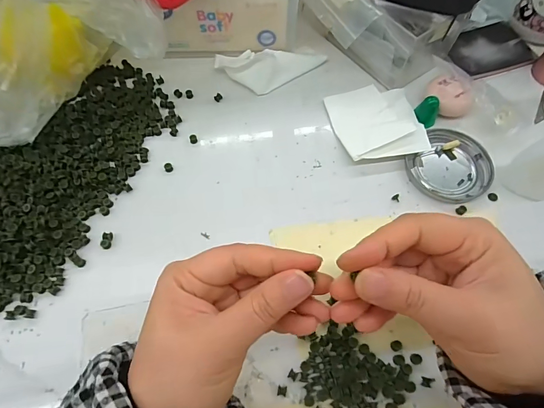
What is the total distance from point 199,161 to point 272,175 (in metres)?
0.07

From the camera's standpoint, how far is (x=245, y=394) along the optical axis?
252mm

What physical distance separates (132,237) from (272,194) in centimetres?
13.1

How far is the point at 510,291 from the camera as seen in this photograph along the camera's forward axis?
0.535 ft

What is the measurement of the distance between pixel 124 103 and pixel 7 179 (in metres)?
0.13

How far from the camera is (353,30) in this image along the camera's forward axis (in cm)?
34.0

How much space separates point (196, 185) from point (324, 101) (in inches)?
6.41

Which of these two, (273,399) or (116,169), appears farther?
(116,169)

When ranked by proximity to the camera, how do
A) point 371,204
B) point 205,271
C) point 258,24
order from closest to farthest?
point 205,271
point 371,204
point 258,24

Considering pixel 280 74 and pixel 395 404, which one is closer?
pixel 395 404

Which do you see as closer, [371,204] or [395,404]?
[395,404]

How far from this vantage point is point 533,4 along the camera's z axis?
0.39 metres

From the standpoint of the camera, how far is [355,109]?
0.37 m

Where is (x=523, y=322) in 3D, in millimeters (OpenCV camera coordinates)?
(117, 55, 161)

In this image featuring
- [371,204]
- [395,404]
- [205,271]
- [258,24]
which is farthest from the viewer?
[258,24]

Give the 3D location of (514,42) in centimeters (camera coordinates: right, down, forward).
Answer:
(28.8, -19.2, 41.2)

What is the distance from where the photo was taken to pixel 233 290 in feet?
0.66

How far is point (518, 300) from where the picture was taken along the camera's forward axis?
163 mm

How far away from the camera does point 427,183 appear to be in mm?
329

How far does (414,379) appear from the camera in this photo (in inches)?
9.96

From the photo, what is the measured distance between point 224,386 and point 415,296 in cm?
10.0

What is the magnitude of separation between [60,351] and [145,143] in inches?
7.66

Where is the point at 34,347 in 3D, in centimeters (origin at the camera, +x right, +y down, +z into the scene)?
(-18.4, 11.1, 26.8)
